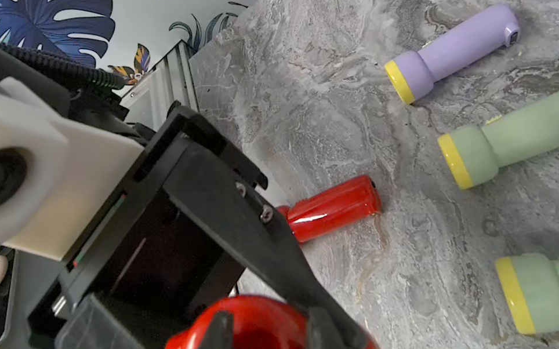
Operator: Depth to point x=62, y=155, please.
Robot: roughly 10.8 centimetres
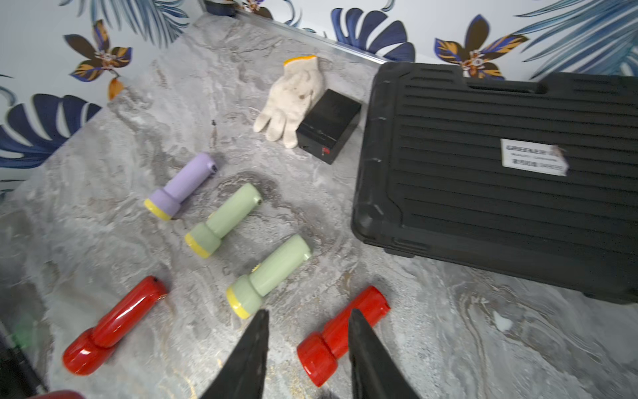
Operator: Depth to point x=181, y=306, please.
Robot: roughly 32.3 centimetres
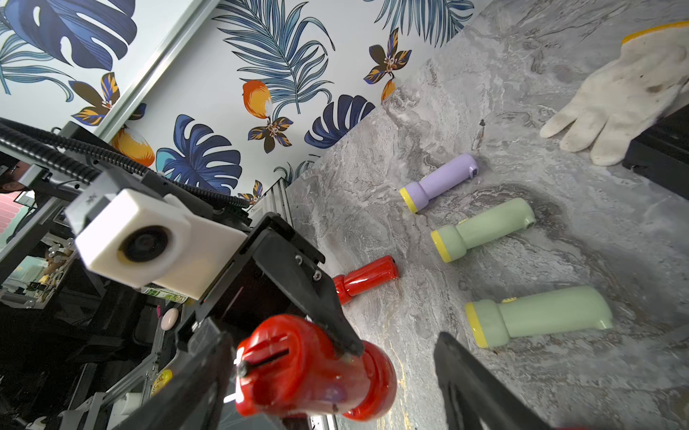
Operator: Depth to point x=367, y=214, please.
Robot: roughly 49.3 centimetres
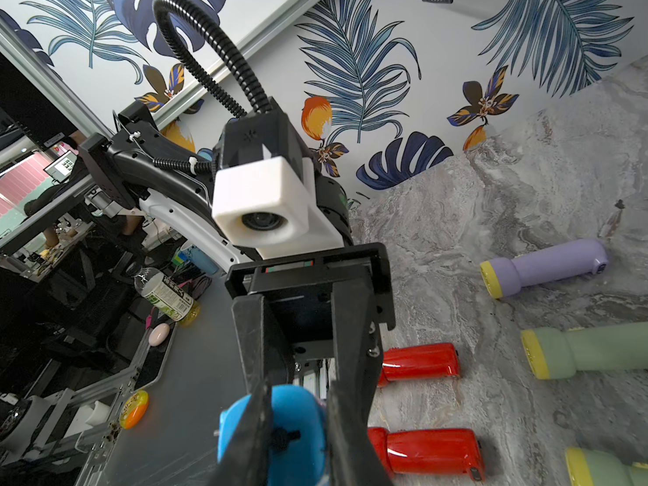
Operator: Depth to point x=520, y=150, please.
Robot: roughly 54.2 centimetres
